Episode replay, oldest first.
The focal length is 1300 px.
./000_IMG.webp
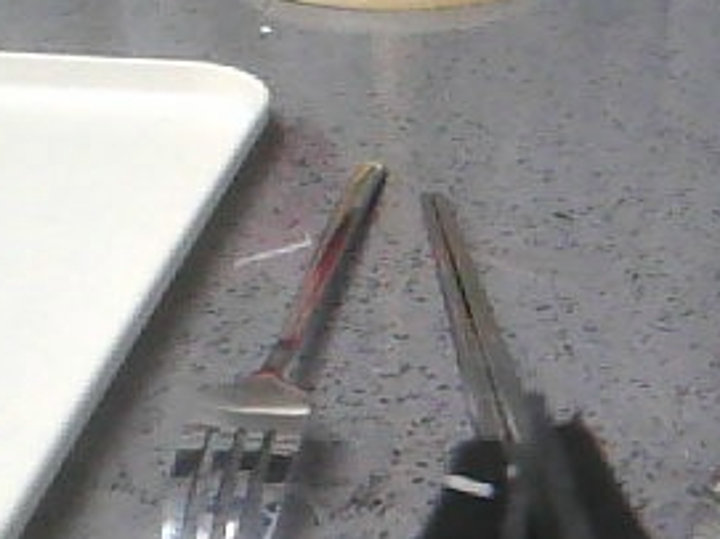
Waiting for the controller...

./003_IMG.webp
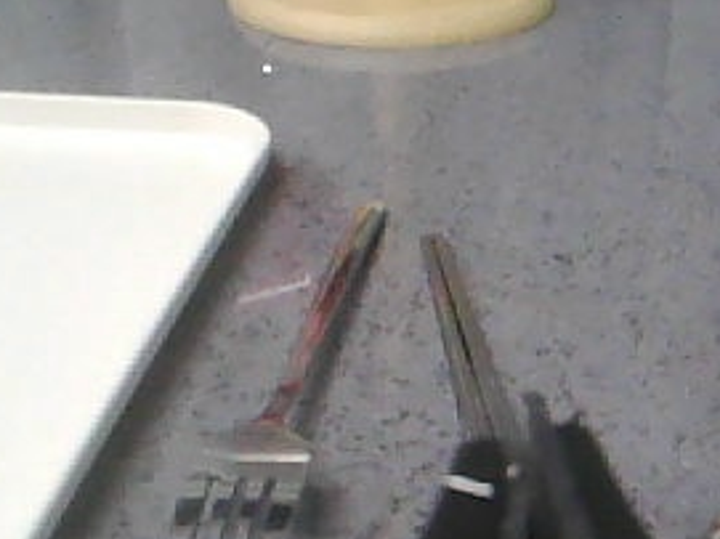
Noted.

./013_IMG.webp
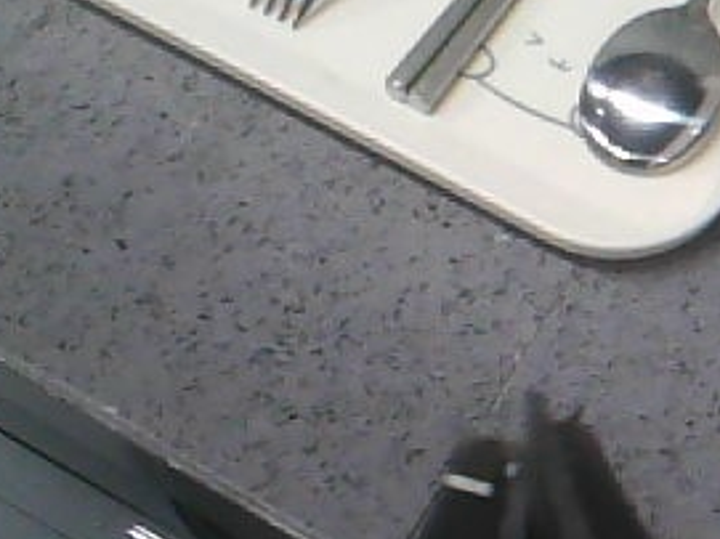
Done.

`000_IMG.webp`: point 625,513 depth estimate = 9.6 centimetres
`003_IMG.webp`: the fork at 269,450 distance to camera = 28.5 centimetres
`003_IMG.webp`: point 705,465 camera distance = 27.9 centimetres
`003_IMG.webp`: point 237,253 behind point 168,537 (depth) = 10.8 centimetres
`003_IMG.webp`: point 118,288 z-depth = 35.6 centimetres
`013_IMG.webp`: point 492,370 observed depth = 31.2 centimetres
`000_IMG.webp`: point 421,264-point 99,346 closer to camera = point 99,346
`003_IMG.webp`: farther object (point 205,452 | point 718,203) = point 718,203
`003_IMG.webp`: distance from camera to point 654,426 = 29.2 centimetres
